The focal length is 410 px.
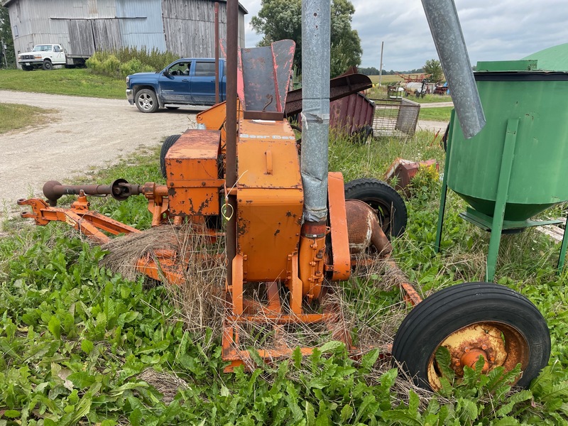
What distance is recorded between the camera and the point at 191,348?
259 cm

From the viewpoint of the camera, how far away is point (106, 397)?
217 centimetres

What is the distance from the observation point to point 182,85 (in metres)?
13.4

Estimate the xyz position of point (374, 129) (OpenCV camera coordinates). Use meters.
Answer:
(2.19, -2.02, 9.84)

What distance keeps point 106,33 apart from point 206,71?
1675 cm

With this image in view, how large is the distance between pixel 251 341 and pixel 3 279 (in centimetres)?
222

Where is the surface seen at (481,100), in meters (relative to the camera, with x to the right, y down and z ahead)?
(1.55, -0.88, 3.17)

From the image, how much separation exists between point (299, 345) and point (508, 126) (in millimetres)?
2222

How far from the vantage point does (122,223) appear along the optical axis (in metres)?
4.19

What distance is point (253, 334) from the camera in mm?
2564

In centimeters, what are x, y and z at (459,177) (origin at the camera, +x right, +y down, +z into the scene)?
(150, -31, 347)

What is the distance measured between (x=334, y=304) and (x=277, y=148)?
3.96 feet

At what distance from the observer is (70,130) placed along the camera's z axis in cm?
1017

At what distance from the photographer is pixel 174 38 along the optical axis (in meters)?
25.4

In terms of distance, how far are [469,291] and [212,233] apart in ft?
6.69

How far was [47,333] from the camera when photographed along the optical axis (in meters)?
2.59

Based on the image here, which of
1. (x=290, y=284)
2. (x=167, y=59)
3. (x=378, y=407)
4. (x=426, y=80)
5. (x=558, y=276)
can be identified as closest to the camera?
(x=378, y=407)

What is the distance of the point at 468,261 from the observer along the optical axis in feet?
12.4

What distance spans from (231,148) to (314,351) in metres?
1.20

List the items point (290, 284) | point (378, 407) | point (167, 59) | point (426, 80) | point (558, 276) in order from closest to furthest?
point (378, 407)
point (290, 284)
point (558, 276)
point (167, 59)
point (426, 80)

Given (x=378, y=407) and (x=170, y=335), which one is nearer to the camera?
(x=378, y=407)

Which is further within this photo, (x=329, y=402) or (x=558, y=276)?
(x=558, y=276)

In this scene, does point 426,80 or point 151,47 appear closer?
point 151,47
